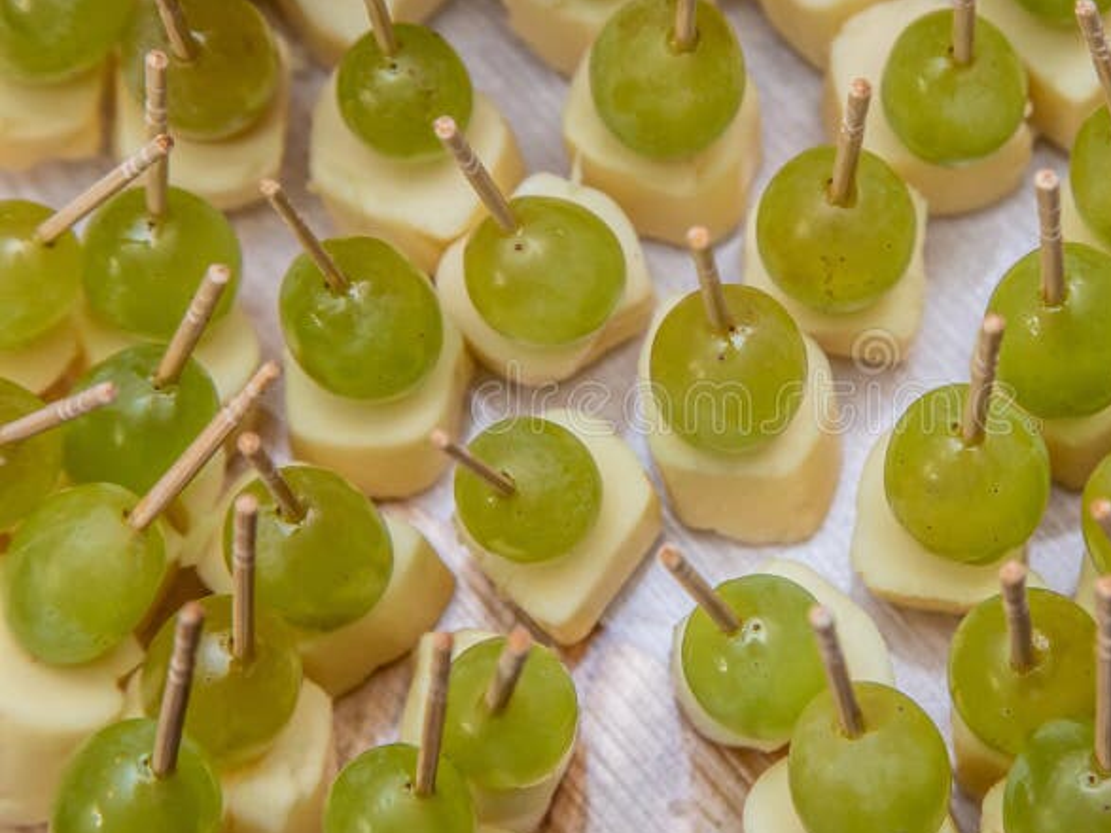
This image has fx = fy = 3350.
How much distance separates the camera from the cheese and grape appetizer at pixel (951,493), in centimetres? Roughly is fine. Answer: roughly 41 cm
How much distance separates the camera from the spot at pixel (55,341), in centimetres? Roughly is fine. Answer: roughly 44 cm
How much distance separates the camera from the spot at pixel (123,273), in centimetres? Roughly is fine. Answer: roughly 43 cm
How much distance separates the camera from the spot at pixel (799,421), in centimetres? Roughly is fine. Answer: roughly 43 cm
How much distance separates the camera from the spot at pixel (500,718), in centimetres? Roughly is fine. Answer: roughly 40 cm
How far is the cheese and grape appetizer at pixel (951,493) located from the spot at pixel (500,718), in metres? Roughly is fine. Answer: roughly 0.06 m
